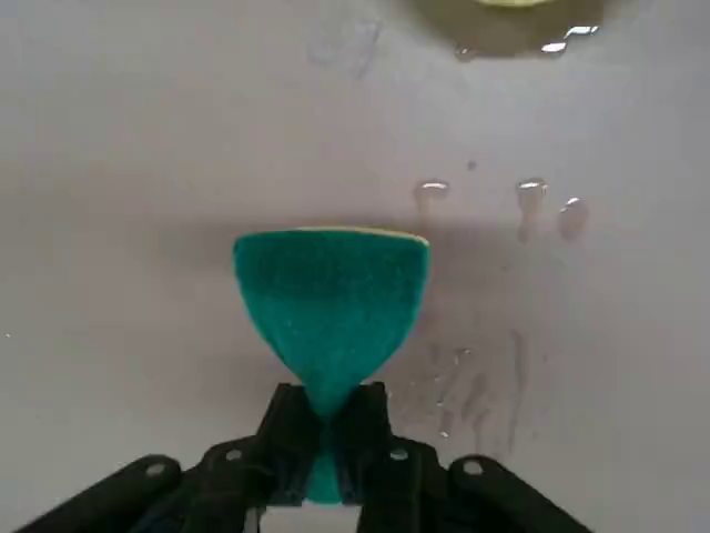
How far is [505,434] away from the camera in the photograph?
8.76 inches

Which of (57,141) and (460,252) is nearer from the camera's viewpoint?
(460,252)

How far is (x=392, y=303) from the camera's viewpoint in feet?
0.430

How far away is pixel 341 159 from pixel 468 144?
2.32 inches

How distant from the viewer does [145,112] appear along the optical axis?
217mm

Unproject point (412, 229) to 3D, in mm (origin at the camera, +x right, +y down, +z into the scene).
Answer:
(26, -20, 206)

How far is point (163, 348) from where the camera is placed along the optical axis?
0.249 meters

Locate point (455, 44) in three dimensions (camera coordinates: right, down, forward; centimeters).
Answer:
(4.2, -9.7, 18.4)

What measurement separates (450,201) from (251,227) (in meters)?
0.101

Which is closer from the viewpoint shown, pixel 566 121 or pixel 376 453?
pixel 376 453

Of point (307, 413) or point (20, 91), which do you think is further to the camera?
point (20, 91)

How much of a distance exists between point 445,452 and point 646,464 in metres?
0.099

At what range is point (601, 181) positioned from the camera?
0.186 meters

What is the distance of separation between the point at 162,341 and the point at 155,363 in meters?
0.016

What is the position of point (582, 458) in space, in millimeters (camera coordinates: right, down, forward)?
(115, 96, 218)

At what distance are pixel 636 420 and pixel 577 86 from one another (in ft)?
0.524

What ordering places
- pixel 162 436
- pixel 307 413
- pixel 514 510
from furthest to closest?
1. pixel 162 436
2. pixel 307 413
3. pixel 514 510

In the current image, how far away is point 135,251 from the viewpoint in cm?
23.7

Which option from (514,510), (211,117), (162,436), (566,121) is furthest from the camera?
(162,436)

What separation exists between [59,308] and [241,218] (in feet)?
0.442

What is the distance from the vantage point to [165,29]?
0.672 ft

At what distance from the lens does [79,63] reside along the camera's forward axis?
0.217m

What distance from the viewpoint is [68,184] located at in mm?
235
